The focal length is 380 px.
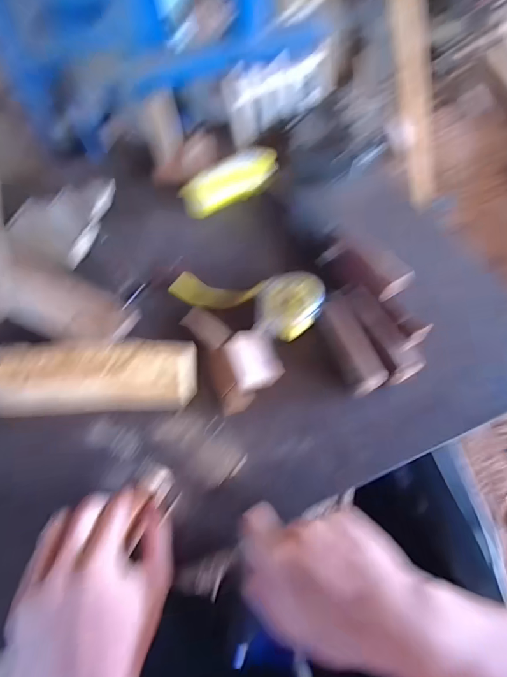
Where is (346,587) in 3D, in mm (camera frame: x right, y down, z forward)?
(61, 163, 249)

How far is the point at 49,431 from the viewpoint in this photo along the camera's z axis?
0.390m

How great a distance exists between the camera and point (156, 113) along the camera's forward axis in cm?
54.7

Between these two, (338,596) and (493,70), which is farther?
(493,70)

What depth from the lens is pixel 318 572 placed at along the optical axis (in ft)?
0.844

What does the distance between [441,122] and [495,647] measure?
2088 millimetres

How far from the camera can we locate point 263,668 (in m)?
0.472

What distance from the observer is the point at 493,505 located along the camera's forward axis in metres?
0.988

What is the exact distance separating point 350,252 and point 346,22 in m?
1.011

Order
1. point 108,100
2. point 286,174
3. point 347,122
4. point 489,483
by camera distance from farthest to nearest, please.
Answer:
point 347,122 → point 489,483 → point 108,100 → point 286,174

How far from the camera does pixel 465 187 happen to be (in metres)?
1.673

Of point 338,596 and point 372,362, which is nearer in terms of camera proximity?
point 338,596

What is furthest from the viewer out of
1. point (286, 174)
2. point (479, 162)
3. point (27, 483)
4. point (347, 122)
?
point (479, 162)

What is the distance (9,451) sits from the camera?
379mm

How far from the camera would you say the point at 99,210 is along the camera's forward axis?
0.517 metres

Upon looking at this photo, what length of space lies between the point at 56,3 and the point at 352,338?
0.744 meters

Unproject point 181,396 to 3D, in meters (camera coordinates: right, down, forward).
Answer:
(-0.074, 0.060, 0.389)

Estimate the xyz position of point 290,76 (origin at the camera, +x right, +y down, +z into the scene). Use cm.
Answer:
(6.0, -42.2, 59.6)

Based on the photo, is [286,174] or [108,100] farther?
[108,100]

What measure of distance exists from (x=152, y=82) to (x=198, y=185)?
36.4cm

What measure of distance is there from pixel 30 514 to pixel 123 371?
15.8cm

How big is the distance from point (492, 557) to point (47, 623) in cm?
48.8

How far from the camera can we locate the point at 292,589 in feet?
0.871
